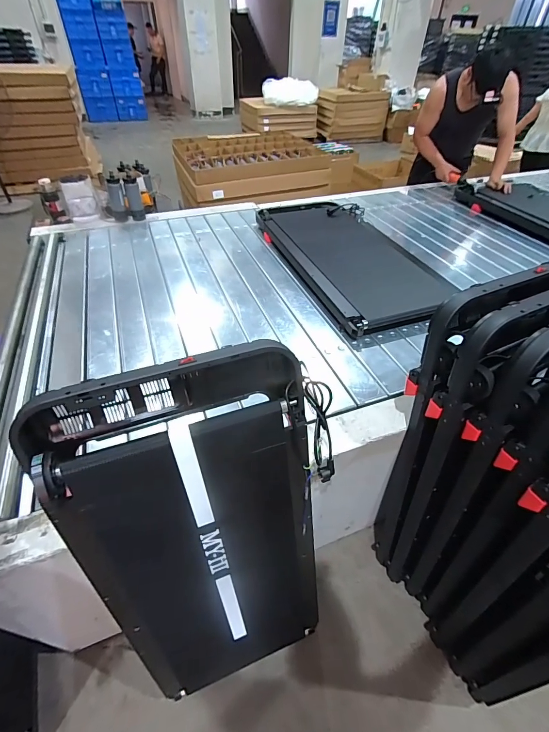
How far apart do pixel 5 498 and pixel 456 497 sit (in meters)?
1.03

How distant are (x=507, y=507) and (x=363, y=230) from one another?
128.4 centimetres

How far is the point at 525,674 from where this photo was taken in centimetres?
84.1

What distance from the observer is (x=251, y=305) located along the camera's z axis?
4.139 ft

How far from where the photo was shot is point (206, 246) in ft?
5.29

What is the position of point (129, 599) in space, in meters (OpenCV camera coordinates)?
(-0.316, 0.510, 0.747)

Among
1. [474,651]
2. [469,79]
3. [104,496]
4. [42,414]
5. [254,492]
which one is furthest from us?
[469,79]

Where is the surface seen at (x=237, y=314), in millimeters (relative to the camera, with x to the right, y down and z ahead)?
(-134, -186, 1233)

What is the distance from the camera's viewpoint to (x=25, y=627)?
0.80 metres

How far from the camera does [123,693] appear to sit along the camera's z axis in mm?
1000

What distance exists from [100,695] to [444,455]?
3.888ft

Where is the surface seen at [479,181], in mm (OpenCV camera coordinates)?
(1207, -1090, 2014)

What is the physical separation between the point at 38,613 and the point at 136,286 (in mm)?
1058

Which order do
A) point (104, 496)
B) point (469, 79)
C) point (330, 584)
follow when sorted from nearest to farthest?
point (104, 496), point (330, 584), point (469, 79)

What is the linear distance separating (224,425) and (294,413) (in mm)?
138

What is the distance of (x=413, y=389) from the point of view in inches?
31.36

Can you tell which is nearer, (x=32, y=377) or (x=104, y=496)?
(x=104, y=496)

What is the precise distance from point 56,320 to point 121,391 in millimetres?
834

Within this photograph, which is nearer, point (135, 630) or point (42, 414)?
point (42, 414)

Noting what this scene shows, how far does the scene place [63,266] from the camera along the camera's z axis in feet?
4.87

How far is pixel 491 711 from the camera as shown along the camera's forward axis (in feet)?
3.22

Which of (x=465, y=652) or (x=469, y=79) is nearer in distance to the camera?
(x=465, y=652)

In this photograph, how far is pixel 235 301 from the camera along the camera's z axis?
1282mm
